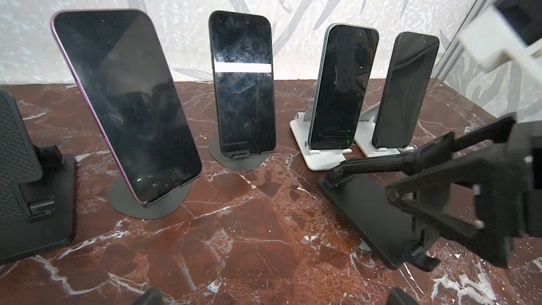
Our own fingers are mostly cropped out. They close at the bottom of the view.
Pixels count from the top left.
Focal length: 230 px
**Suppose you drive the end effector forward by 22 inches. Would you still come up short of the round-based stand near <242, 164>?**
no

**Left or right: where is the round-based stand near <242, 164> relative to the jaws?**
left

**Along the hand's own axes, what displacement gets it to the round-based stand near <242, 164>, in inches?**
left: 1.7 inches, down: 2.1 inches, forward: 9.0 inches

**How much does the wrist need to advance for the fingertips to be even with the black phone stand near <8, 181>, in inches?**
roughly 3.7 inches

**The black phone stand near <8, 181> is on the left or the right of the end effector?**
left

